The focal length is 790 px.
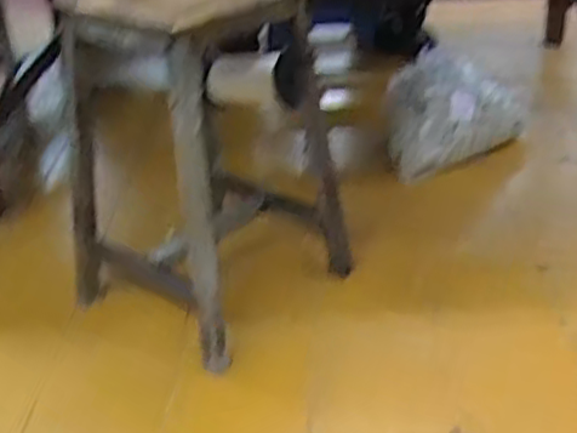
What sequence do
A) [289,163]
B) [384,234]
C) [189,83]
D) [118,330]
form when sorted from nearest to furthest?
1. [189,83]
2. [118,330]
3. [384,234]
4. [289,163]

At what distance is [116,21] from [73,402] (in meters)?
0.51

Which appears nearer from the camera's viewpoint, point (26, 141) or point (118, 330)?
point (118, 330)

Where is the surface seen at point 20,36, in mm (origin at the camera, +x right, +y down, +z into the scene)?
(-694, -464, 2050)

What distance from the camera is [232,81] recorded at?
1.27 m

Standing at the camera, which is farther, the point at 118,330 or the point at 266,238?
the point at 266,238

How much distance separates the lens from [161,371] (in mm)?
1106

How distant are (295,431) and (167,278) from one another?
0.29 meters

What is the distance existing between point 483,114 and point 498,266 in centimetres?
32.7

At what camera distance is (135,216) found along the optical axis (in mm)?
1872

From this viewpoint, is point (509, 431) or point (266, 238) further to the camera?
point (266, 238)

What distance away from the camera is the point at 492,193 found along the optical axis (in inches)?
63.93

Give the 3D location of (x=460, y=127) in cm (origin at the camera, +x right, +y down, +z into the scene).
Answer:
(34.4, -17.8, 159.0)

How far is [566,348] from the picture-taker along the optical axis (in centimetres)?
118.2

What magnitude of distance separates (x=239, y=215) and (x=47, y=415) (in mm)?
550

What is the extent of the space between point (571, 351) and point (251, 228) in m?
0.55

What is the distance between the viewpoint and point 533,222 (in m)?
1.51

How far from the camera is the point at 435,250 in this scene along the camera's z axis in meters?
1.51

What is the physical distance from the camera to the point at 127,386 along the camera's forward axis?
108.4 cm

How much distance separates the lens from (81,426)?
1030 millimetres

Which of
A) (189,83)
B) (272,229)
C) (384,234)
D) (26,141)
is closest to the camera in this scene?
(189,83)

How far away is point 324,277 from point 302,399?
0.34 metres

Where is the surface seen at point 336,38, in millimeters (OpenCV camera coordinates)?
(149, -556, 2469)
